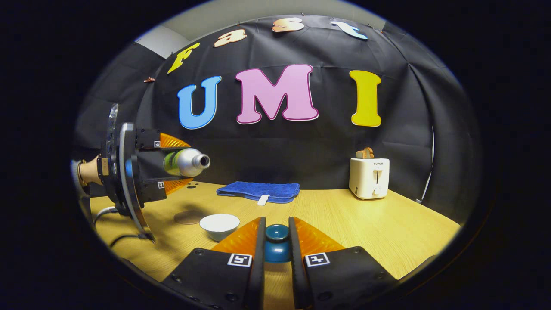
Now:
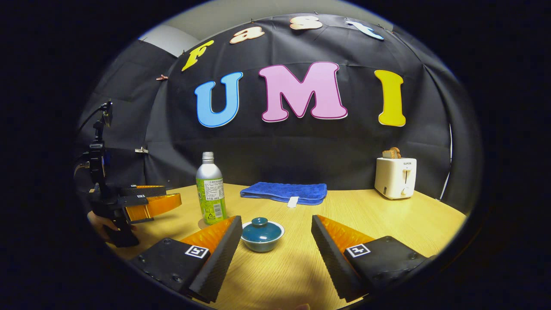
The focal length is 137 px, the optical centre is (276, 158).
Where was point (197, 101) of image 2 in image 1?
[179, 104]
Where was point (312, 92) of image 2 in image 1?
[284, 94]
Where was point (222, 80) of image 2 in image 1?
[202, 83]
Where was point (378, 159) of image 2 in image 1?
[351, 159]
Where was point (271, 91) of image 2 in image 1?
[246, 95]
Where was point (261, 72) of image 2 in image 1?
[237, 76]
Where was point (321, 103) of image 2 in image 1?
[292, 105]
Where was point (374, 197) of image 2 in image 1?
[346, 197]
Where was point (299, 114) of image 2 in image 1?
[271, 116]
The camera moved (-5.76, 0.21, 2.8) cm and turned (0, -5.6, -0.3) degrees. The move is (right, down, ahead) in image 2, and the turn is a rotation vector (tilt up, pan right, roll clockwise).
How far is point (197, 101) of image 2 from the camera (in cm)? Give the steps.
In image 1: (179, 104)
Lens distortion: too large to triangulate
Estimated depth ~ 63.2 cm
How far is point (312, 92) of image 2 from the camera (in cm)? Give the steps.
In image 1: (284, 94)
Lens distortion: too large to triangulate
Estimated depth ~ 47.6 cm
